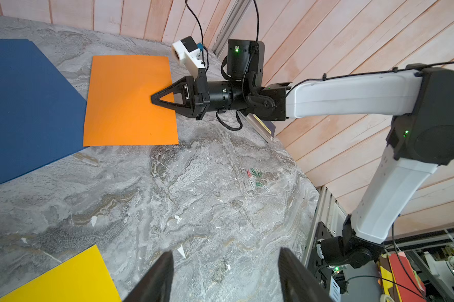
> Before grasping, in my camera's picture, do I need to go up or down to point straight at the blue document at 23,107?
up
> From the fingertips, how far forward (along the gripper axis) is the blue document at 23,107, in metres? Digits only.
0.191
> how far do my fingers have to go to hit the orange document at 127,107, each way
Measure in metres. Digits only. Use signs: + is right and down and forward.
(-0.183, -0.022, 0.266)
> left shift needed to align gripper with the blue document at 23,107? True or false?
True
